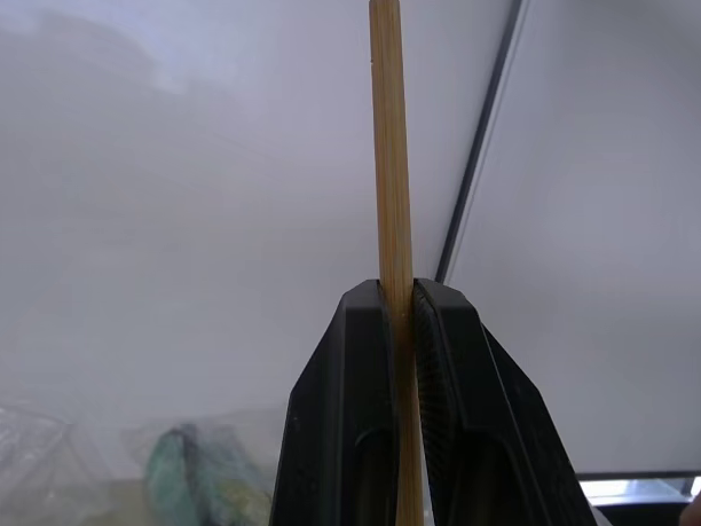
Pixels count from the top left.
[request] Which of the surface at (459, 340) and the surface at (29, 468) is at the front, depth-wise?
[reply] The surface at (459, 340) is closest.
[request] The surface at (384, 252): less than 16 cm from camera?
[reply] Yes
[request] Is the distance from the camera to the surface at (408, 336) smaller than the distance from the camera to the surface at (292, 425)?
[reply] No
